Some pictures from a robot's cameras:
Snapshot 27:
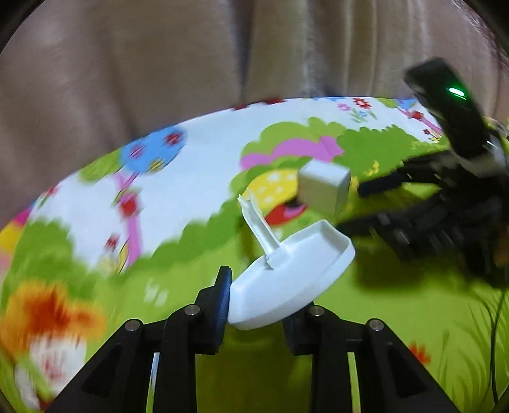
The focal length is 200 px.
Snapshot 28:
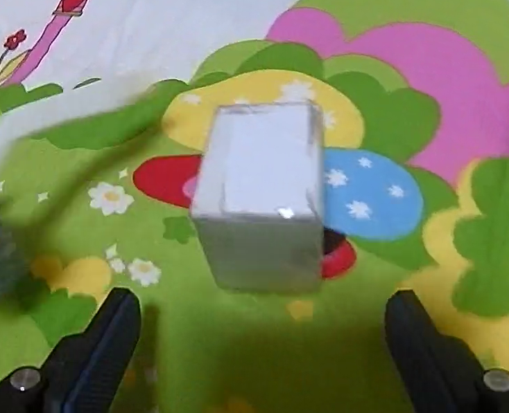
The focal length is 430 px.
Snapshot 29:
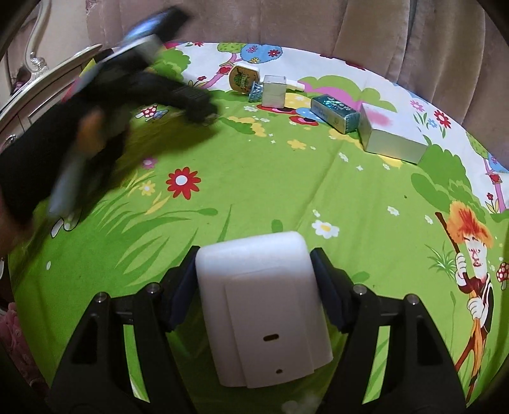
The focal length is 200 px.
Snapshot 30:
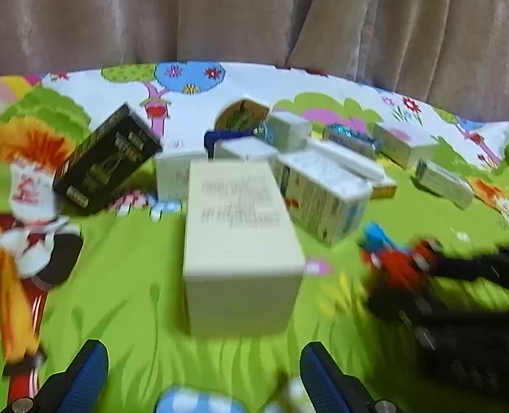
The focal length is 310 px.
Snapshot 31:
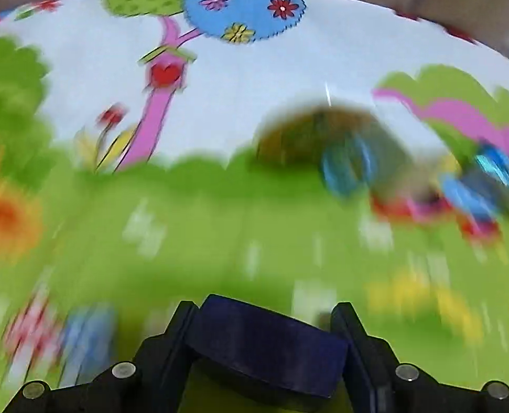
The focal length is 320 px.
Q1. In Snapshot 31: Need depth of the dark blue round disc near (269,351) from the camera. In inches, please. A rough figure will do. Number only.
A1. 3

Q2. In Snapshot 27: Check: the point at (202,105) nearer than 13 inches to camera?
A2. yes

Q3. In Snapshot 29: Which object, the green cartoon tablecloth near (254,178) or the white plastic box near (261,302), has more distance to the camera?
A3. green cartoon tablecloth

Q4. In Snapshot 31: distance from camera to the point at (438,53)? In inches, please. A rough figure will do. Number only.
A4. 9

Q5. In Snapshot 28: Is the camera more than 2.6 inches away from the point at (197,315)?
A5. yes

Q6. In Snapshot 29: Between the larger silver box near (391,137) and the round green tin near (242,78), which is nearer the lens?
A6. larger silver box

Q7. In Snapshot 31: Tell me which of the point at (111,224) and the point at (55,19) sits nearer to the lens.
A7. point at (111,224)

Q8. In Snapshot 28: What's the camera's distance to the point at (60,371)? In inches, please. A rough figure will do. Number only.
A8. 3

